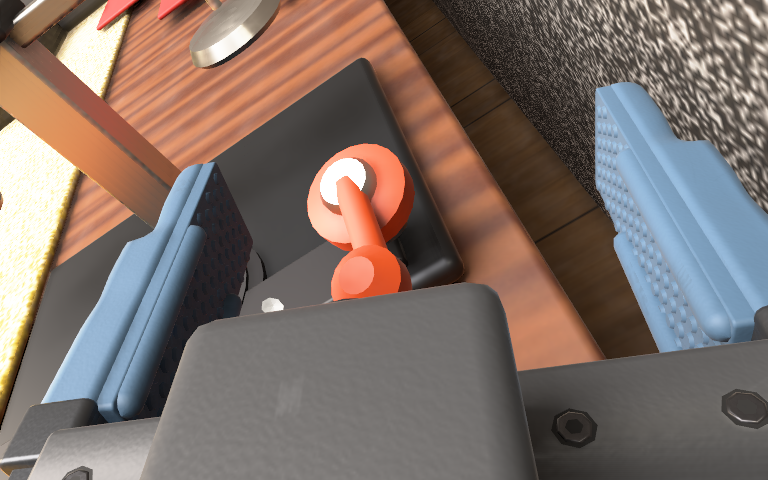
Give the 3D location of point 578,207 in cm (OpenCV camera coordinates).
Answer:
(39.6, -6.6, 122.4)

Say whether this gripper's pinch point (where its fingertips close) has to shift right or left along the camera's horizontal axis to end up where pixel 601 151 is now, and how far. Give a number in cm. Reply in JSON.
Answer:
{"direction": "right", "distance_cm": 4.6}

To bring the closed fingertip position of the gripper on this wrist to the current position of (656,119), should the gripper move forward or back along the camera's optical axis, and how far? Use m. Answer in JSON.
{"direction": "back", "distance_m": 0.032}

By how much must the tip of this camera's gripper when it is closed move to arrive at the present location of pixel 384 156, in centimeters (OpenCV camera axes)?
(-0.6, -1.5, 8.2)

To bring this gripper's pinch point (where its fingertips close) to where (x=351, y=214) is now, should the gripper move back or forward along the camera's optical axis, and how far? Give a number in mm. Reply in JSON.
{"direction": "forward", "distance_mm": 62}

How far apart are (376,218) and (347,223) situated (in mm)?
15

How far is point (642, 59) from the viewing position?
48.5 cm

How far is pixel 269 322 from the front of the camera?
0.189ft

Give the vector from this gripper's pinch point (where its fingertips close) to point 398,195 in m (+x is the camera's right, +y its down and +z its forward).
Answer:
(-0.001, 0.001, 0.073)

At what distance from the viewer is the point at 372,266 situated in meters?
0.18

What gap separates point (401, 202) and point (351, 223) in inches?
0.98

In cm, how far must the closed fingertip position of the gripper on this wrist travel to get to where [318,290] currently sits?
12.8

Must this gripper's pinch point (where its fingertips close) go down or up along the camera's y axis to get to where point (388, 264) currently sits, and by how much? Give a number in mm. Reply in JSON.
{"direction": "down", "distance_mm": 25}

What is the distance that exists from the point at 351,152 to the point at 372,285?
0.09 meters

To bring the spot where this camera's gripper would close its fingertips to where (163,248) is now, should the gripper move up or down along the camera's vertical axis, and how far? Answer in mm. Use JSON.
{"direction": "down", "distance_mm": 20}

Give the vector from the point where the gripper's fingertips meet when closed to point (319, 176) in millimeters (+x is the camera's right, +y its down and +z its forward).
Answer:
(-33, -8, 92)

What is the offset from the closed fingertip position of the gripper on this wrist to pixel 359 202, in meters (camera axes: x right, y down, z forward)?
(-0.015, 0.004, 0.065)

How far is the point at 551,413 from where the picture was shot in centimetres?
6.8

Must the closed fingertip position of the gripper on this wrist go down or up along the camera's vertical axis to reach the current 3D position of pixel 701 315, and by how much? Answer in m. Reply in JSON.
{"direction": "down", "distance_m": 0.029}

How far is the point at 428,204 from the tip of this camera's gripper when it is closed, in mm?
127
